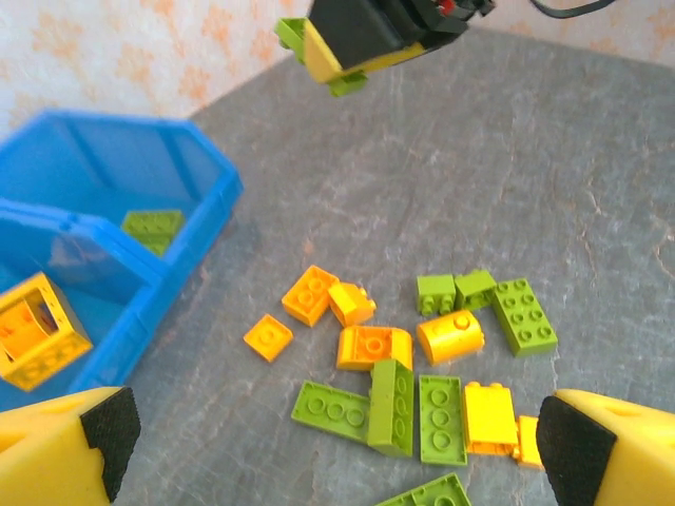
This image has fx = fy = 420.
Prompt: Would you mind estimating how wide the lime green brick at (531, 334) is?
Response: About 3.5 cm.

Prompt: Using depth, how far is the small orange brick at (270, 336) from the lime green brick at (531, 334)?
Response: I get 22.0 cm.

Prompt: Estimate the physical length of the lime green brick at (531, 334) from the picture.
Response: Best guess, 6.3 cm.

